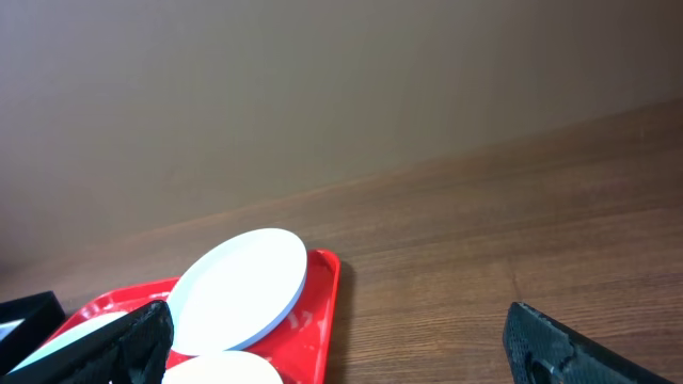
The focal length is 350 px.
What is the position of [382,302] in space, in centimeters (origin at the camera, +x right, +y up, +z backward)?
(4.5, -11.4, -35.4)

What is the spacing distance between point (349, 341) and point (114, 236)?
2.246ft

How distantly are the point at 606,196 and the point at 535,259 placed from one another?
0.445 feet

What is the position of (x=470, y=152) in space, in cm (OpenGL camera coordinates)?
(22.9, 6.7, -60.1)

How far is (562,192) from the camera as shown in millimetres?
420

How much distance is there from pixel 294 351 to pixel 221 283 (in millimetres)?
171

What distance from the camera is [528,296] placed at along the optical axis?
0.306 meters

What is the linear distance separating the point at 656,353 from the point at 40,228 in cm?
105.7

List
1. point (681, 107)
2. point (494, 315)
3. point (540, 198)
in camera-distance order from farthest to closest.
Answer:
point (681, 107) > point (540, 198) > point (494, 315)

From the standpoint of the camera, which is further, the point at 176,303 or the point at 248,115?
the point at 248,115

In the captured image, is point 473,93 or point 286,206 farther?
point 286,206

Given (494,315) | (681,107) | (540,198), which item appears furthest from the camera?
(681,107)

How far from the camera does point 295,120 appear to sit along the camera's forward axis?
1.992 feet

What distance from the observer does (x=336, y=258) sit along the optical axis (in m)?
0.418

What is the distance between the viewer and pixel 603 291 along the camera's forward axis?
286 mm

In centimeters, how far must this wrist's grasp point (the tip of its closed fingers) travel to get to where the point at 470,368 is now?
22.3

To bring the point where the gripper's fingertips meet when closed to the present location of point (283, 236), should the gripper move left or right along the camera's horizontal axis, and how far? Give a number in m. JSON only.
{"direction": "left", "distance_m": 0.073}

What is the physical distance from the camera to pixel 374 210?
0.525 metres

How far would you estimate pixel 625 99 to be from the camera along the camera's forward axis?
0.540 m

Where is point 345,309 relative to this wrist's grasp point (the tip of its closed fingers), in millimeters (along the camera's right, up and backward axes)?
(7, -90, -267)

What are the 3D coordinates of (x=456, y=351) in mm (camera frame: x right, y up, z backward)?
(96, -131, -281)

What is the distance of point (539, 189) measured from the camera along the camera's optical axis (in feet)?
1.450

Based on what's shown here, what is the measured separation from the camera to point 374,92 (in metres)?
0.573

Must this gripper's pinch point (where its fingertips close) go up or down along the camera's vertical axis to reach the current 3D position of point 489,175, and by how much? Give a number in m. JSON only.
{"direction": "up", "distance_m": 0.057}

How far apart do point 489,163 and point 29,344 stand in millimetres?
709

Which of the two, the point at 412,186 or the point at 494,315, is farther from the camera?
the point at 412,186

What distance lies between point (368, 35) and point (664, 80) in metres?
0.455
